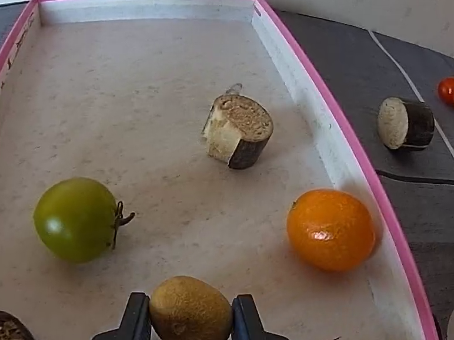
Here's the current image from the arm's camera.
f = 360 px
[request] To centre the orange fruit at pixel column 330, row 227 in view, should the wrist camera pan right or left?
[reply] Right
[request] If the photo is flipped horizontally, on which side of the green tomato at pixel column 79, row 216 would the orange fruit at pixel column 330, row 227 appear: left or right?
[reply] Left
